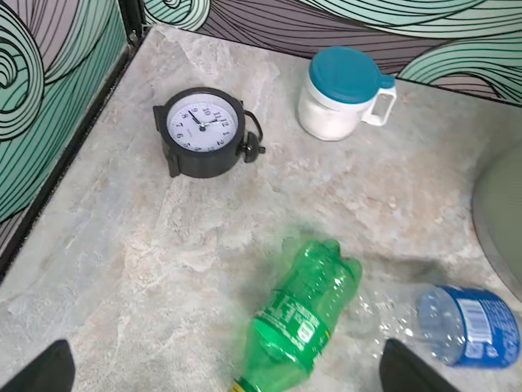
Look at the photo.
Look at the black clock. Is the green plastic bottle closer to the camera than that, or farther?
Options: farther | closer
-> closer
Looking at the image, is the black clock to the left or to the right of the gripper's fingertips?
Options: left | right
-> left
The jar stays where it is. Does the black clock need to be moved left or right to reach it?
Options: right | left
-> right
How must the green plastic bottle at (x=291, y=327) translate in the camera frame (left/right, up/down, forward/back) to arrive where the jar at (x=345, y=83) is?
Options: right 0.08 metres, down 0.21 metres and forward 0.11 metres | left 0.08 metres, up 0.21 metres and forward 0.11 metres | right 0.08 metres, up 0.21 metres and forward 0.11 metres | left 0.08 metres, down 0.21 metres and forward 0.11 metres
-> right 0.08 metres, up 0.21 metres and forward 0.11 metres
Answer down or up: on screen, which way is the black clock from the green plastic bottle?
Options: down | up
-> up
